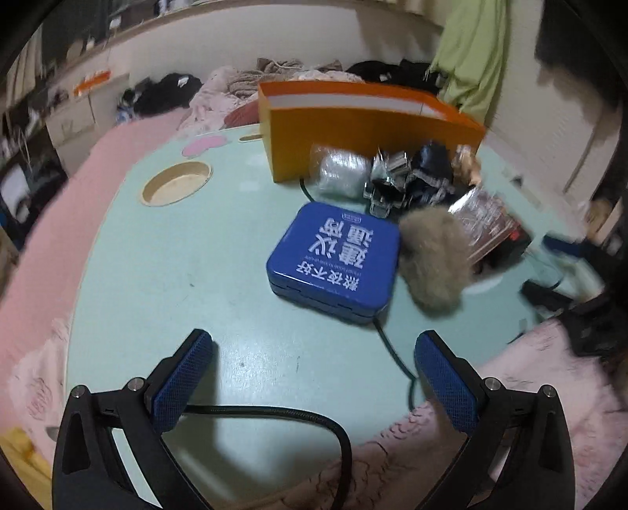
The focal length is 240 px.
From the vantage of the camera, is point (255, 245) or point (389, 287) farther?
point (255, 245)

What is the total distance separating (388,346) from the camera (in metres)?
0.127

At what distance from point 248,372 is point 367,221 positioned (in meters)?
0.121

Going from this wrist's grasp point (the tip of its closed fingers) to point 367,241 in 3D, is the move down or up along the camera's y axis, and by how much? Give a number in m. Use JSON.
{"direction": "up", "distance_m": 0.049}

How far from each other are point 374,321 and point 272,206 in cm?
12.0

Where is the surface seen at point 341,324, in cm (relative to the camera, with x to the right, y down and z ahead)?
(1.7, 3.4, 13.6)

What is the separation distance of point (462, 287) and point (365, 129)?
0.481 ft

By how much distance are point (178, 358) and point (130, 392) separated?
29mm

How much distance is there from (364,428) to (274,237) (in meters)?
0.136

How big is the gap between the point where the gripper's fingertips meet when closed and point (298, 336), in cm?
0.9

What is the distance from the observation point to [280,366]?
12.0 centimetres

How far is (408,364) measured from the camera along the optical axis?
12.1 centimetres

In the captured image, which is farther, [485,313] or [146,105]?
[146,105]

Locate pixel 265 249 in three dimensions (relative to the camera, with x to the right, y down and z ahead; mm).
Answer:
(-32, -10, 165)

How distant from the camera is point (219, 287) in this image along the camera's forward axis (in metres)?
0.145

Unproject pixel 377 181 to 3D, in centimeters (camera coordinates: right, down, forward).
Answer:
(4.9, -6.3, 17.3)

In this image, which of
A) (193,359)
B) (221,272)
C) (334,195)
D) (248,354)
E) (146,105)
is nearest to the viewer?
(193,359)

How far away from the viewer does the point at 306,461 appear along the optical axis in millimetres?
90

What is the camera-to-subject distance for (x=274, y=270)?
0.444ft

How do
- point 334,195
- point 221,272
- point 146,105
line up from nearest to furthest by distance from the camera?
point 221,272
point 334,195
point 146,105

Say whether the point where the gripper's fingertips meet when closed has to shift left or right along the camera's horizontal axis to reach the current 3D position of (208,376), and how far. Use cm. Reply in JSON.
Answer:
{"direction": "left", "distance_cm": 5.6}

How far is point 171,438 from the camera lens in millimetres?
90

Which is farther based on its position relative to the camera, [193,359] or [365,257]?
[365,257]

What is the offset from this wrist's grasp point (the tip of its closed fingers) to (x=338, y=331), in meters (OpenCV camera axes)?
(0.015, 0.003, 0.003)

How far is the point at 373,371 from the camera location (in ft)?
0.391

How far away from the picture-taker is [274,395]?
0.362 ft

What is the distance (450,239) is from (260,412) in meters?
0.143
